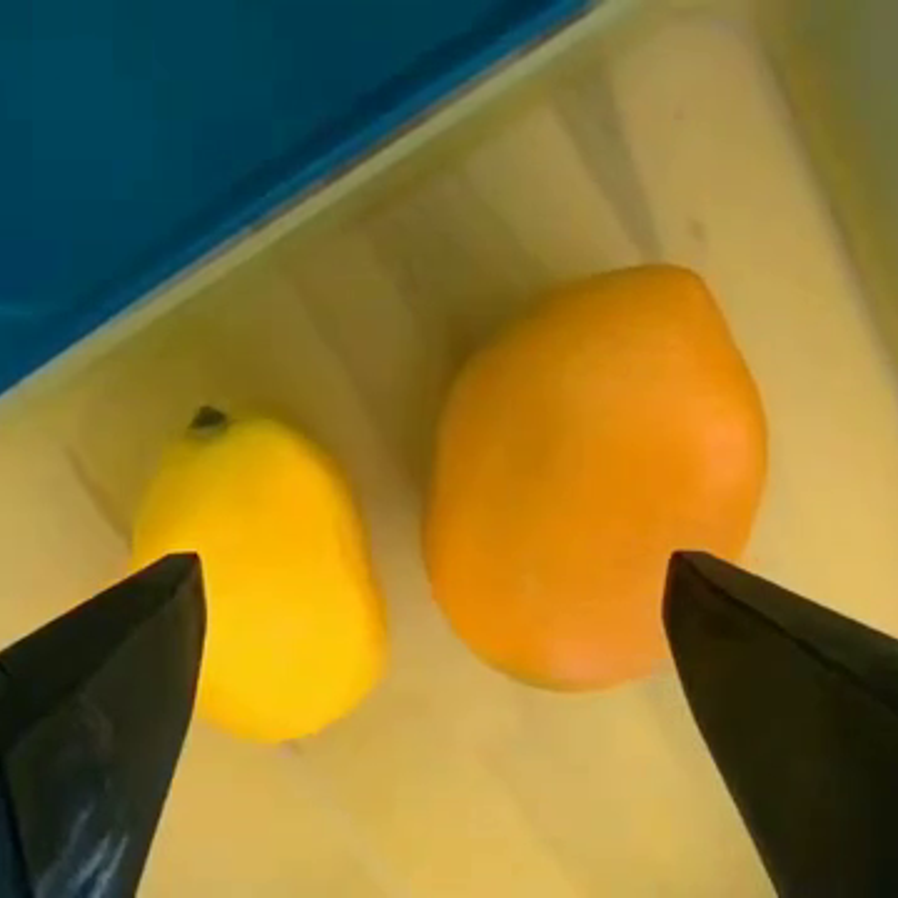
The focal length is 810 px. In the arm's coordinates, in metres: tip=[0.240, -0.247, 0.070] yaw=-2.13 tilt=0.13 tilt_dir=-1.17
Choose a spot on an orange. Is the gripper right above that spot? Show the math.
Orange: pixel (597, 475)
Where the gripper would land: (416, 529)
Offset right in the image ≈ 0.025 m
Offset up in the image ≈ 0.012 m
Image right, in the arm's axes = (cos(yaw), sin(yaw)) = (cos(-2.13), sin(-2.13)) = (-0.531, -0.848)
Image up, in the arm's axes = (-sin(yaw), cos(yaw)) = (0.848, -0.531)
Move = offset right · image right + offset up · image up = 0.025 · (-0.531, -0.848) + 0.012 · (0.848, -0.531) = (-0.003, -0.028) m
Target = tip + move = (0.240, -0.247) + (-0.003, -0.028) = (0.237, -0.275) m
Length of the move = √((-0.003)² + (-0.028)²) = 0.028 m
Lined up (within 0.02 m)? 0.028 ≥ 0.02, so no
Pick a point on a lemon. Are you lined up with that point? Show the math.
Lemon: pixel (260, 574)
Where the gripper would land: (416, 529)
Offset right in the image ≈ -0.027 m
Offset up in the image ≈ -0.010 m
Image right, in the arm's axes = (cos(yaw), sin(yaw)) = (cos(-2.13), sin(-2.13)) = (-0.531, -0.848)
Image up, in the arm's axes = (-sin(yaw), cos(yaw)) = (0.848, -0.531)
Move = offset right · image right + offset up · image up = -0.027 · (-0.531, -0.848) + (-0.010) · (0.848, -0.531) = (0.006, 0.028) m
Target = tip + move = (0.240, -0.247) + (0.006, 0.028) = (0.246, -0.219) m
Length of the move = √(0.006² + 0.028²) = 0.029 m
Lined up (within 0.02 m)? 0.029 ≥ 0.02, so no
